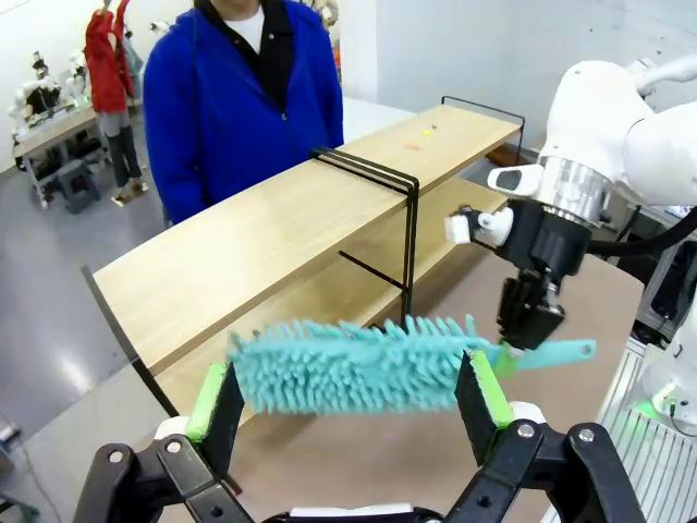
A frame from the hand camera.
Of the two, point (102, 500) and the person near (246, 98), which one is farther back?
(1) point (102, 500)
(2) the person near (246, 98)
2

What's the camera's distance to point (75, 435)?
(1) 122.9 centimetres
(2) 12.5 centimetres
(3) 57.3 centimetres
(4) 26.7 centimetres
1

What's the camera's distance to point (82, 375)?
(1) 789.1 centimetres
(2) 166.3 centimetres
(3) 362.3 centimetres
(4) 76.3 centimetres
2

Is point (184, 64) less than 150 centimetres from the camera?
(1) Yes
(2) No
1

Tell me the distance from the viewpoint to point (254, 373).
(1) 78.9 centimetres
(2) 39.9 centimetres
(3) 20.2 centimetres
2

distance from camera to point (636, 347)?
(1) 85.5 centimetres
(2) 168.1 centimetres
1

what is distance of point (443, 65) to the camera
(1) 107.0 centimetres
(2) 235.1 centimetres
2

